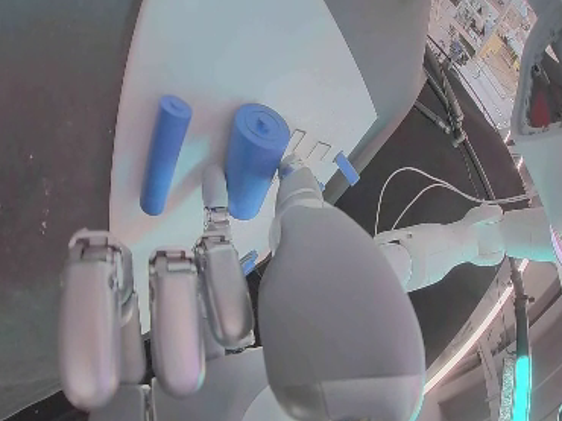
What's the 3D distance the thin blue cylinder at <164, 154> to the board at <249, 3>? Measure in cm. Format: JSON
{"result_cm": 6.4}

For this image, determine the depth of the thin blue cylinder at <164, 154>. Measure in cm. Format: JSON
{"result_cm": 7.9}

